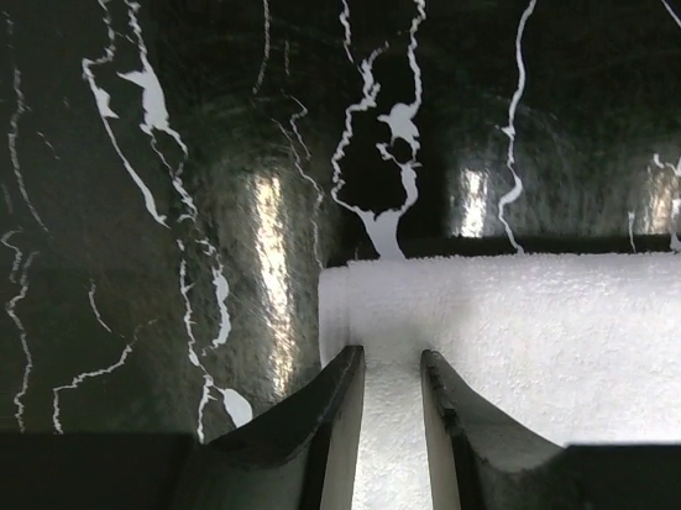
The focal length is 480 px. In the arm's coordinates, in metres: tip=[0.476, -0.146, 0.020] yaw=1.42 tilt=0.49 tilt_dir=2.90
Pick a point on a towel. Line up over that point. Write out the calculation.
Towel: at (593, 358)
Spot straight below the gripper: (390, 358)
Offset right in the image: about 0.066 m
Offset up in the image: about 0.001 m
Image right, in the arm's axes = (cos(yaw), sin(yaw)) = (cos(1.42), sin(1.42)) = (0.150, 0.989)
Image up, in the arm's axes = (-sin(yaw), cos(yaw)) = (-0.989, 0.150)
Move = offset right * image right + offset up * image up = 0.066 * (0.150, 0.989) + 0.001 * (-0.989, 0.150) = (0.009, 0.065) m
Goal = tip + move = (0.476, -0.146) + (0.009, 0.065) = (0.485, -0.081) m
Distance to move = sqrt(0.009^2 + 0.065^2) = 0.066 m
Already lined up (within 0.02 m)? 0.066 >= 0.02, so no
